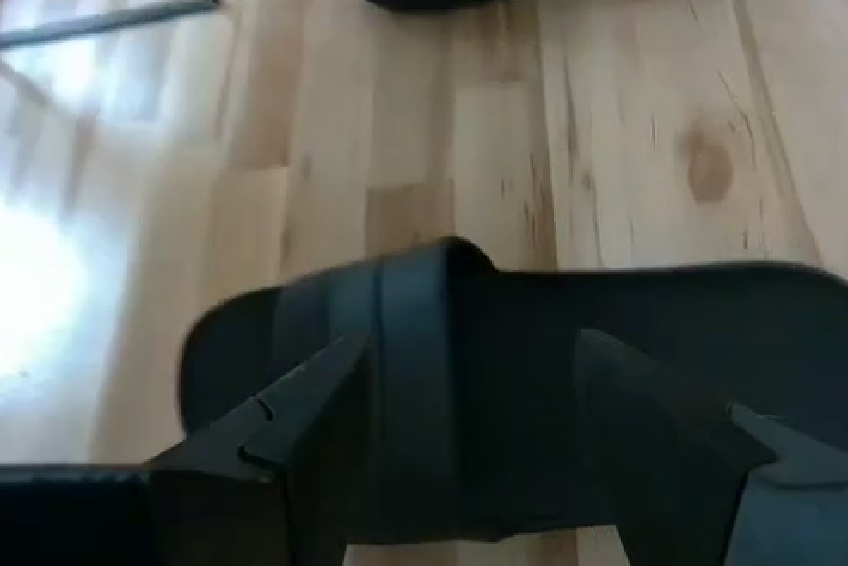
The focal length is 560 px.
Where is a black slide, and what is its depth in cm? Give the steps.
Pixel: (768, 331)
Edges: (528, 273), (563, 527)
Apparent size = sqrt((563 - 528)^2 + (527 - 273)^2) = 256 px
True size: about 8.5 cm
Depth = focal length * true size / apparent size = 560 * 8.5 / 256 = 18.6 cm
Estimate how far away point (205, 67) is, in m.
0.33
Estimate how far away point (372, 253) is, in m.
0.27
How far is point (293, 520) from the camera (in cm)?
5.9
